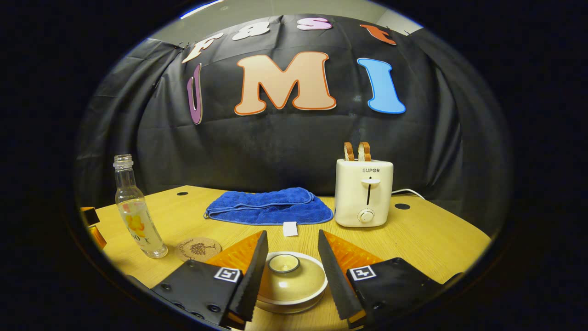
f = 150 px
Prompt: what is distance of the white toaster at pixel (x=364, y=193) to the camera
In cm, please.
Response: 28.5 cm

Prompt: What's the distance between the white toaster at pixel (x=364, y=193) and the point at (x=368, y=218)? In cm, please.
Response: 6.4 cm

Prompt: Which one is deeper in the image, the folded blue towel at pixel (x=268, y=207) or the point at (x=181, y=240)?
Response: the folded blue towel at pixel (x=268, y=207)

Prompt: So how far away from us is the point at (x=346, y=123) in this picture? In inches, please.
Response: 19.3 in

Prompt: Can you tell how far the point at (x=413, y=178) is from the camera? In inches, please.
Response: 18.1 in

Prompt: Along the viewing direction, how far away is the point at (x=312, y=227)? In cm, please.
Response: 32.2 cm

